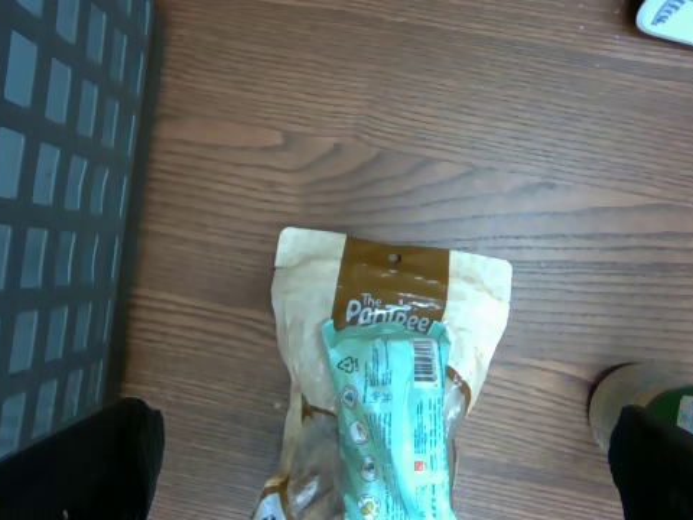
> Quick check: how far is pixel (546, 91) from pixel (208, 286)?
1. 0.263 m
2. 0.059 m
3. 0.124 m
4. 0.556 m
1
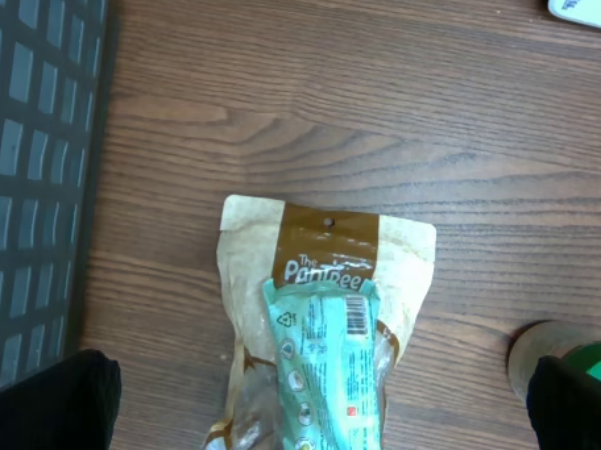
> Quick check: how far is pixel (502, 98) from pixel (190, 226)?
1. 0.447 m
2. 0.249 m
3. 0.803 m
2
